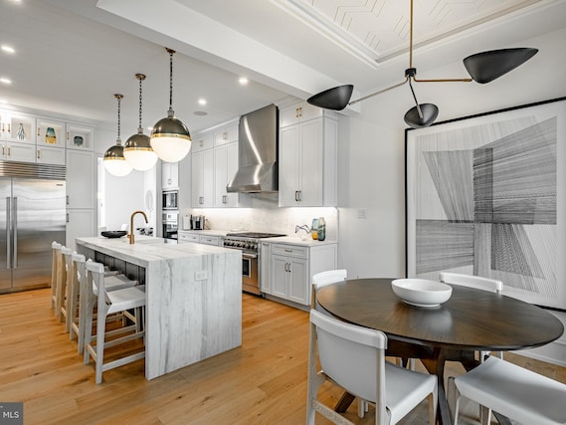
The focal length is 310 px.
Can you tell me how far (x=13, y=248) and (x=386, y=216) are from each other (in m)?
5.56

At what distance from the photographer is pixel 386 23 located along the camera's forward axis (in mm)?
2596

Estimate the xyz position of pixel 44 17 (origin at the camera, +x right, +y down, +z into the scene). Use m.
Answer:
(-1.94, -1.59, 2.41)

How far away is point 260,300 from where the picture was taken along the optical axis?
4.47 m

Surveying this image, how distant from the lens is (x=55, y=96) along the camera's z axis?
166 inches

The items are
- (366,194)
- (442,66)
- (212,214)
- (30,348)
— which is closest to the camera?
(30,348)

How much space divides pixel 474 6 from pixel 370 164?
1.83 m

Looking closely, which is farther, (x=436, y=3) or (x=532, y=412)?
(x=436, y=3)

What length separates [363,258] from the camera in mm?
3998

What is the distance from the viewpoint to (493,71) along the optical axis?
1.66 metres

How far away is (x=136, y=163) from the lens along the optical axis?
346 centimetres

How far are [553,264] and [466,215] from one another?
2.48 feet

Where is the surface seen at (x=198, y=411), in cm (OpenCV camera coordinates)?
(-55, 128, 195)

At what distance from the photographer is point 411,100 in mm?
3518

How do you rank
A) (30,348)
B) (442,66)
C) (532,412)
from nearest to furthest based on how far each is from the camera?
(532,412), (30,348), (442,66)

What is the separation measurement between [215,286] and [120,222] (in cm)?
604

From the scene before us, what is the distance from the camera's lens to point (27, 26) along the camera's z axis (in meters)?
2.53

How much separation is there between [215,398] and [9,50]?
374 cm

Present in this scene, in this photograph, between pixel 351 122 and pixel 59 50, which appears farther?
pixel 351 122

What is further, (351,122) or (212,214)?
(212,214)

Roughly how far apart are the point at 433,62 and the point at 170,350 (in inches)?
145

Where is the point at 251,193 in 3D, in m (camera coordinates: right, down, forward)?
(-0.57, -0.34, 5.42)

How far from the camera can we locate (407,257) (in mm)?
3511
